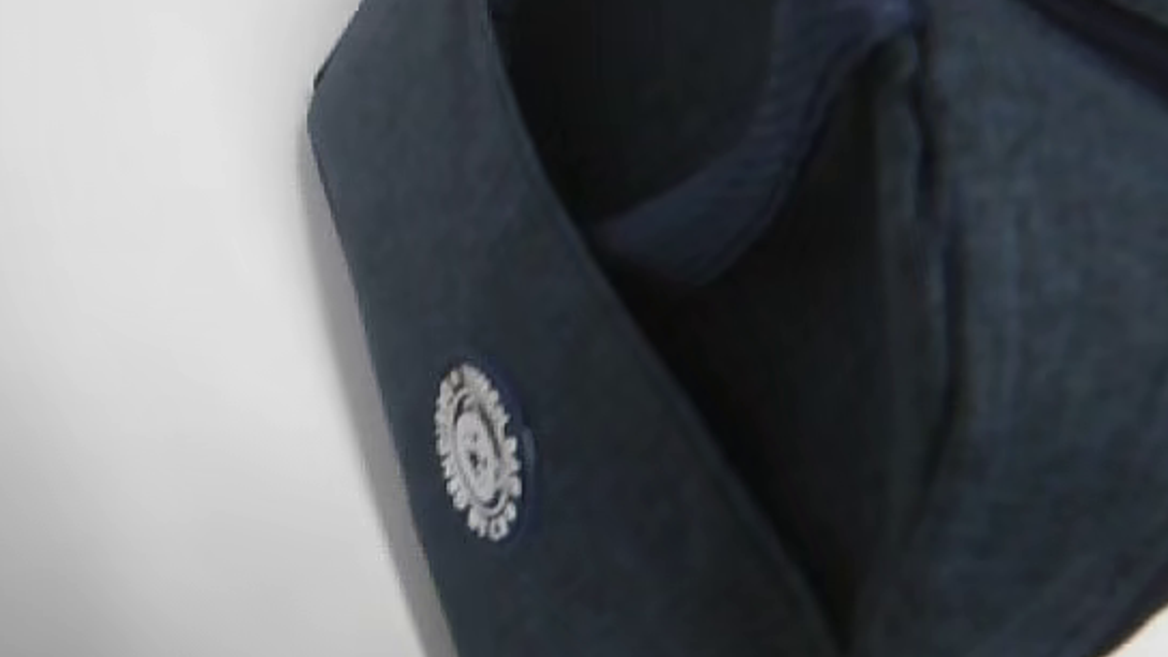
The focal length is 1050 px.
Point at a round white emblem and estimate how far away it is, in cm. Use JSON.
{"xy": [482, 456], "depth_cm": 21.7}
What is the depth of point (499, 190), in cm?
19.9
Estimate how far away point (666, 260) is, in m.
0.161
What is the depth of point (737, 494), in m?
0.157
